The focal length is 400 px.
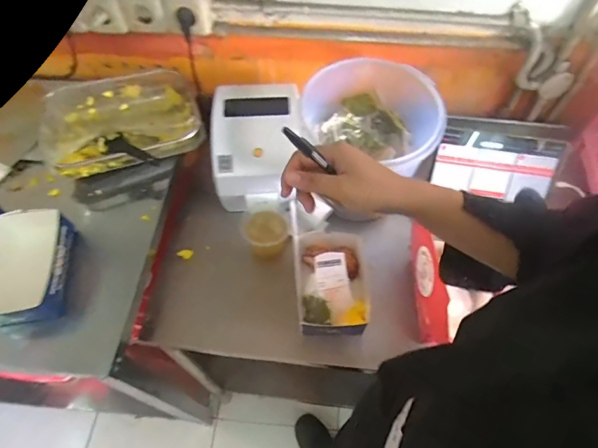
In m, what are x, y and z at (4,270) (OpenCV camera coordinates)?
(-0.514, 0.081, 0.704)

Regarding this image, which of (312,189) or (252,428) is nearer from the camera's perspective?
(312,189)

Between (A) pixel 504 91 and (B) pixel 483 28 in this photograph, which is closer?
(B) pixel 483 28

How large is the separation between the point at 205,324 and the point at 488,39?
77.1 cm

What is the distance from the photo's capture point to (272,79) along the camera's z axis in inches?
35.59

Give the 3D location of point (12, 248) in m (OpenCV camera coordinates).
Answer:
(-0.505, 0.043, 0.709)

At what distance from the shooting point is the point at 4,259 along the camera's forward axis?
0.706 meters

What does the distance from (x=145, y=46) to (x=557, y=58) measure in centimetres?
84.5

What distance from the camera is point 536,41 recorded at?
2.505 ft

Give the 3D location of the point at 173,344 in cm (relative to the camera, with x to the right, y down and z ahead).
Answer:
(-23.1, 22.3, 74.5)

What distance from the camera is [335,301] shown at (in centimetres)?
70.5

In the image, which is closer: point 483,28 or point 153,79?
point 483,28

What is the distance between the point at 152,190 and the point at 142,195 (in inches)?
0.98

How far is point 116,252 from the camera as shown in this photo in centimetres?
84.8

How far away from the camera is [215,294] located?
0.819 metres

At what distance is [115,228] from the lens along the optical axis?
844 millimetres

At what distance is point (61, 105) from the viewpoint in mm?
810

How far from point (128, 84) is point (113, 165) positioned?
0.199 metres

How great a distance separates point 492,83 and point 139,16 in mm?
720

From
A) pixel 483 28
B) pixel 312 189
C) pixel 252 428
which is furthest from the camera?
pixel 252 428

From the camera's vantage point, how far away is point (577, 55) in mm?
774

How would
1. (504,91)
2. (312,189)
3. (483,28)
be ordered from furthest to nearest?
(504,91) → (483,28) → (312,189)

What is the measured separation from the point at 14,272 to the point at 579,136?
1.167m
